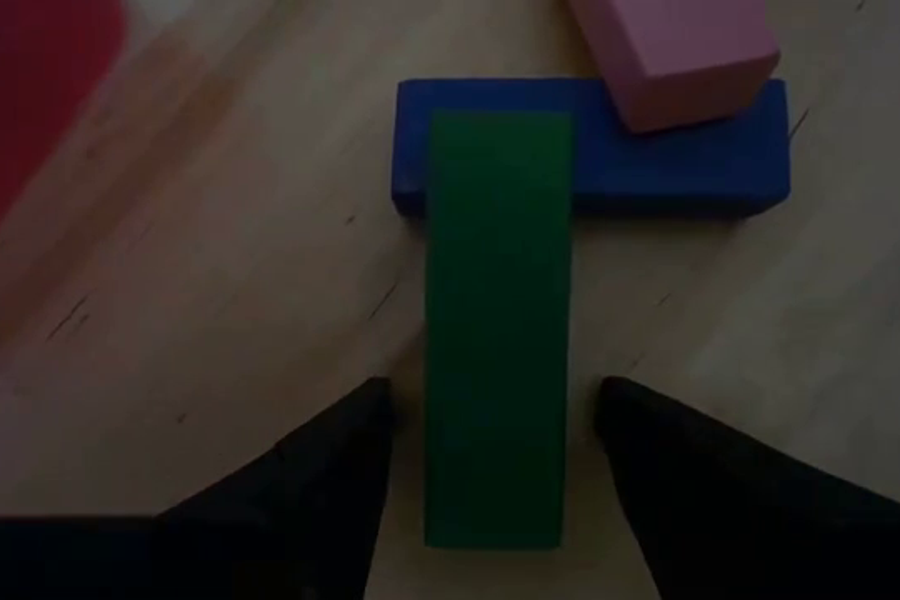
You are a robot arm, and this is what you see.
Q1. Someone told to hand over the right one of the pink block located at (670, 49) and the green block located at (494, 300), as seen in this photo, gives the pink block located at (670, 49). Was that wrong?
A1. no

Q2. If image x increased to the left instead, would the x of the green block located at (494, 300) minus the x of the blue block located at (664, 159) be positive or negative?
A2. positive

Q3. If you cropped rows off the top of the photo one at a time, which of the pink block located at (670, 49) or the blue block located at (664, 159) would disappear first?
A3. the pink block

Q4. If y counts upward from the bottom of the image, does max(y of the blue block located at (664, 159), y of the pink block located at (670, 49)) equal the y of the blue block located at (664, 159)?
A4. no

